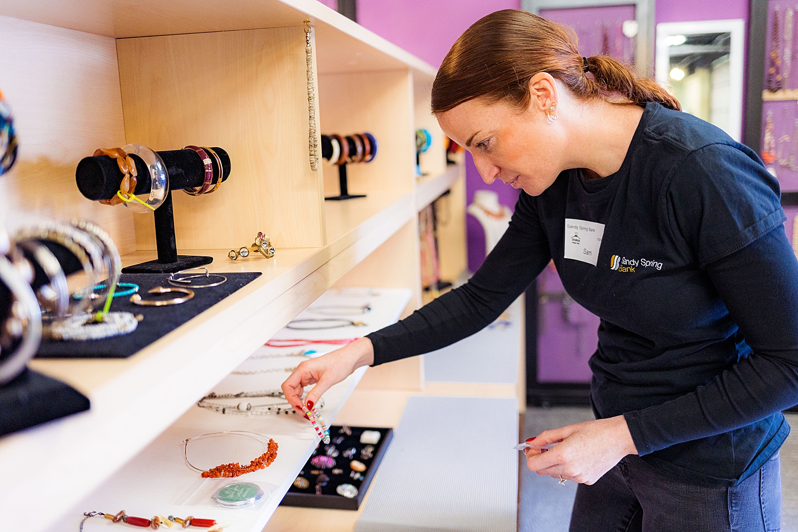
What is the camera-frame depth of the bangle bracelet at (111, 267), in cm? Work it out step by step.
Edges: (77, 220), (108, 312)
Real span across the line of sight ≈ 8.5 cm
Span in pixels = √((108 − 77)² + (312 − 220)²) = 97 px
Focal length ≈ 660 px
Distance = focal length × real span / span in pixels = 660 × 8.5 / 97 = 57.8 cm
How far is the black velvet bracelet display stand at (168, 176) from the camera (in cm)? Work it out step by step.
Edges: (75, 174), (229, 174)
Real span across the line of sight ≈ 20.2 cm
Span in pixels = 229 − 75 = 154 px
Distance = focal length × real span / span in pixels = 660 × 20.2 / 154 = 86.6 cm
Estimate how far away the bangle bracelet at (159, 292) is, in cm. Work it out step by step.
Edges: (131, 296), (193, 296)
Real span across the line of sight ≈ 6.3 cm
Span in pixels = 193 − 131 = 62 px
Distance = focal length × real span / span in pixels = 660 × 6.3 / 62 = 67.1 cm
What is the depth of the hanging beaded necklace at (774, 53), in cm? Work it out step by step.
Edges: (777, 9), (773, 91)
Real span across the line of sight ≈ 36.8 cm
Span in pixels = √((777 − 773)² + (91 − 9)²) = 82 px
Distance = focal length × real span / span in pixels = 660 × 36.8 / 82 = 296.2 cm
